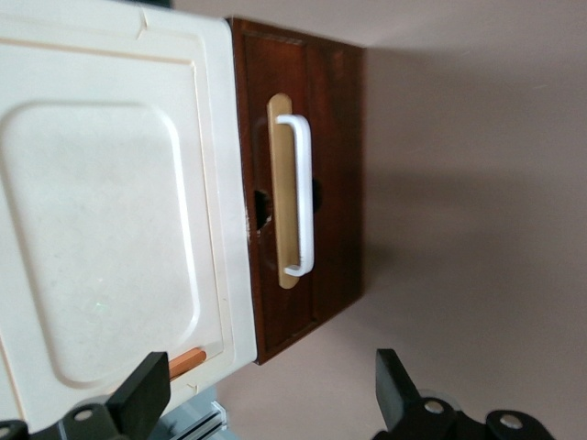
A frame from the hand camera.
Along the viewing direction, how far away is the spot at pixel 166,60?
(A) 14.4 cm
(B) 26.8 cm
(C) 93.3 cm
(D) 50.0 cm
B
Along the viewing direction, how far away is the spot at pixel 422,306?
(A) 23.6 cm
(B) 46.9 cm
B
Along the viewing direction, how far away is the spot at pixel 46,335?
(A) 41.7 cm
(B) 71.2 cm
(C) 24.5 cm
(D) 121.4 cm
C
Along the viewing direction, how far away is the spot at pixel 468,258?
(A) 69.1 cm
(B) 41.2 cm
B
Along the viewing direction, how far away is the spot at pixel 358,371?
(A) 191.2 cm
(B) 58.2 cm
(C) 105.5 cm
B
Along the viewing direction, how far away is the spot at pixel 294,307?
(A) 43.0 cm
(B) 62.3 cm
A
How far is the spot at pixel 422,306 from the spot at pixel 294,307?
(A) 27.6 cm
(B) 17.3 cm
B
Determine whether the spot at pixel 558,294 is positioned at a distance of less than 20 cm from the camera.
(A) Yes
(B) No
B
